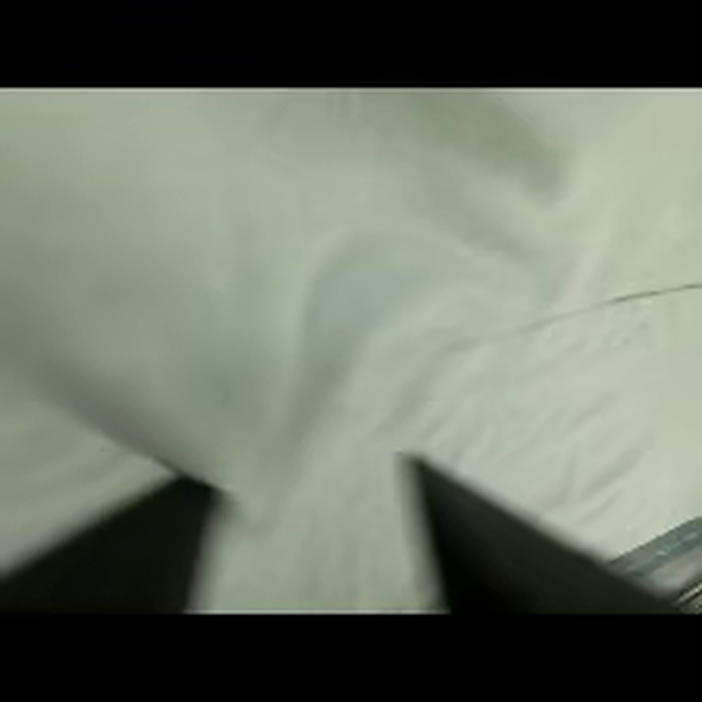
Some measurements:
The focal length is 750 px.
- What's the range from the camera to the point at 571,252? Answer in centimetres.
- 29.8 centimetres.
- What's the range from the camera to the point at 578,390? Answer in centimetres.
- 35.3 centimetres.
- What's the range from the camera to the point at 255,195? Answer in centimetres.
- 20.3 centimetres.
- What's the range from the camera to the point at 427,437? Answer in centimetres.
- 29.9 centimetres.
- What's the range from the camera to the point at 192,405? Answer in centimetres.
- 22.3 centimetres.
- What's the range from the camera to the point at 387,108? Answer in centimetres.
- 21.5 centimetres.
